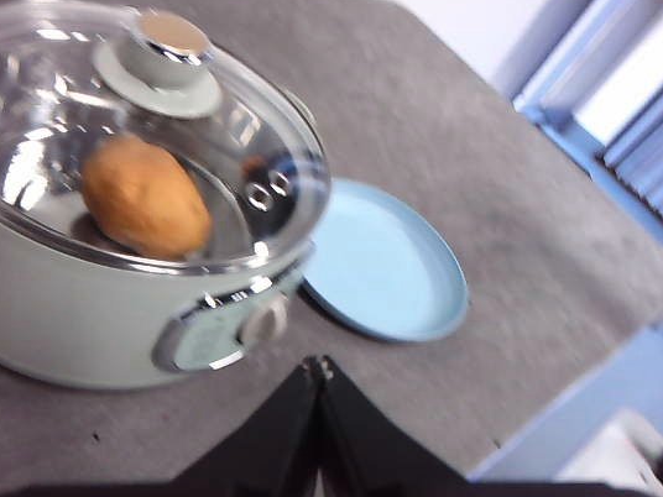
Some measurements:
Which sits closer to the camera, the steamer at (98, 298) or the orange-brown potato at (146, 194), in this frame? the steamer
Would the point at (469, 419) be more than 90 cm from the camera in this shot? no
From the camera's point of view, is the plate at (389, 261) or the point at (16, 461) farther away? the plate at (389, 261)
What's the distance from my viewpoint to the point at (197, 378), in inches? around 15.2 in
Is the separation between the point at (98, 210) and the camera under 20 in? yes
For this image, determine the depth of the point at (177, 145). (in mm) around 429 mm
